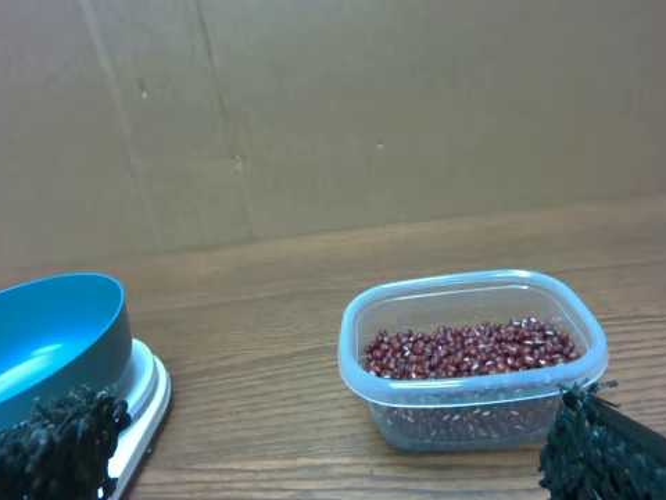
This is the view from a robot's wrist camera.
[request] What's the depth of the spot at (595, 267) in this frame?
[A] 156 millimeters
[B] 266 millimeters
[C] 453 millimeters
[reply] [C]
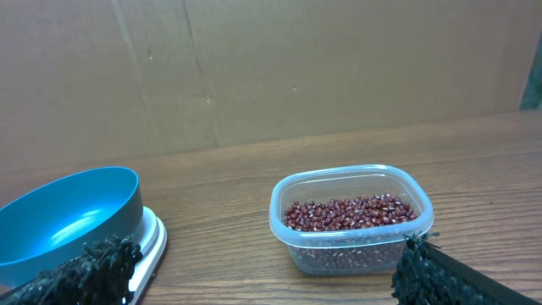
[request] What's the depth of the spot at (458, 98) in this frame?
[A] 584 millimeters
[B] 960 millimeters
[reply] [A]
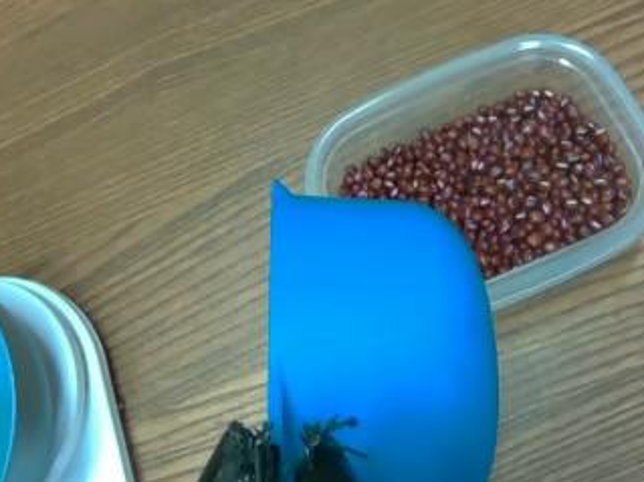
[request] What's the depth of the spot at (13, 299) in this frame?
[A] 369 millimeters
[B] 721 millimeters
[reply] [A]
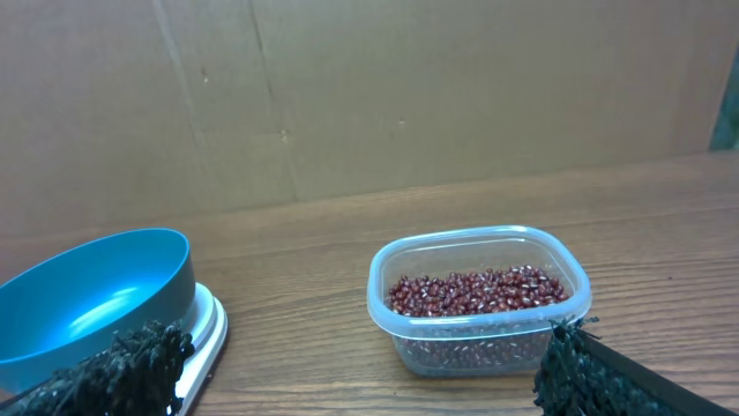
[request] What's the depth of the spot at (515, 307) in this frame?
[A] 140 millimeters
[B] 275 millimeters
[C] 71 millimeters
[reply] [B]
